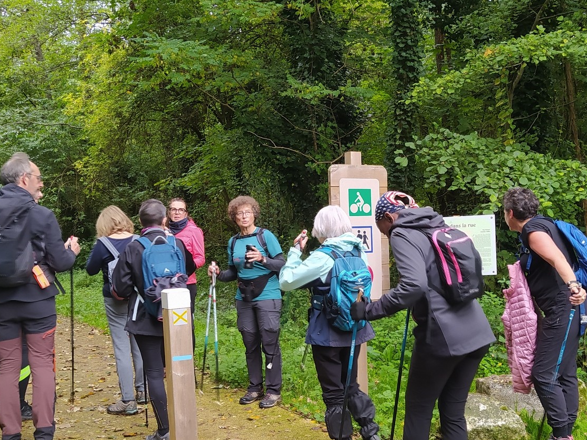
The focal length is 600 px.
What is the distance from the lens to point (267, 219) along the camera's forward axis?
1442 centimetres

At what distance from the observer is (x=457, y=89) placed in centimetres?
934

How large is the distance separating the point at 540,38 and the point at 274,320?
17.0 feet

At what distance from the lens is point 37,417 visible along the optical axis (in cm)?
524

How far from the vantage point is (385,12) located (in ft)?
41.4

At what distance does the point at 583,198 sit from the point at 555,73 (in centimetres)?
378

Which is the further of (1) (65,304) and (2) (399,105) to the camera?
(1) (65,304)

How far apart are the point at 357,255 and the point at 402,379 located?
2.89 m

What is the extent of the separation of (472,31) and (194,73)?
5165mm

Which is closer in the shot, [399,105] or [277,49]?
[399,105]

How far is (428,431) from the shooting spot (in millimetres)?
3793

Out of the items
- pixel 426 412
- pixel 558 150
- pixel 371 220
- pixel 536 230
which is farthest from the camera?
pixel 558 150

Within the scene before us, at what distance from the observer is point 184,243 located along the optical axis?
6598mm

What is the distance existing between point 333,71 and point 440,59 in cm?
323

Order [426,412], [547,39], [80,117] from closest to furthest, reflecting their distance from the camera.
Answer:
[426,412], [547,39], [80,117]

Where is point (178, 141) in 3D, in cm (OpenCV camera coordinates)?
(-312, -211, 1688)

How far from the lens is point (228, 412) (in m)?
6.31

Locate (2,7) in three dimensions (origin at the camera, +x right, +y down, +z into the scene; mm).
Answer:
(-11614, -8450, 25568)

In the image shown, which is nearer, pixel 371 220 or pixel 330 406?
pixel 330 406

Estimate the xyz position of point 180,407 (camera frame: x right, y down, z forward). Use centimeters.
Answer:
(-80, 134, 429)

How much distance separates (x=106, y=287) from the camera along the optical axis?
256 inches

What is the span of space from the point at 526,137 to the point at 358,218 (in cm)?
528

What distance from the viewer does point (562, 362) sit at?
4653 mm
